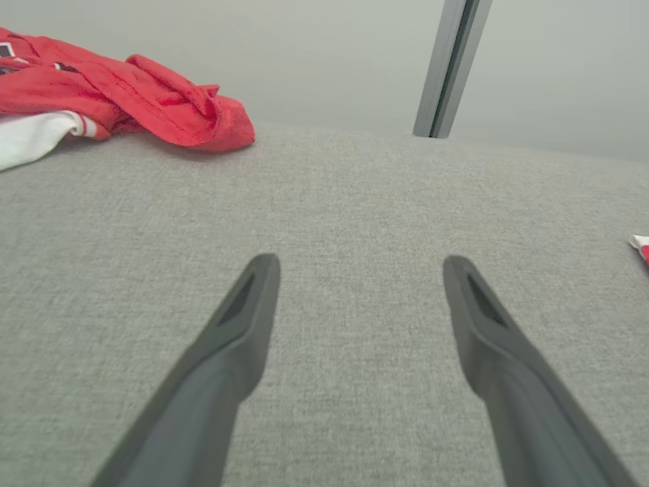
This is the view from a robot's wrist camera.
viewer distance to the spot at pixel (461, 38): 23.9 inches.
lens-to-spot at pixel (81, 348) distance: 6.9 inches.
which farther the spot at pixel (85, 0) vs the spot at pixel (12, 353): The spot at pixel (85, 0).
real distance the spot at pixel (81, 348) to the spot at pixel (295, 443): 3.6 inches.
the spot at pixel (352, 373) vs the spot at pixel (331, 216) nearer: The spot at pixel (352, 373).
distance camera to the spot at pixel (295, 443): 5.9 inches.
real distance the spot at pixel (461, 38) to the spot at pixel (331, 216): 19.6 inches.
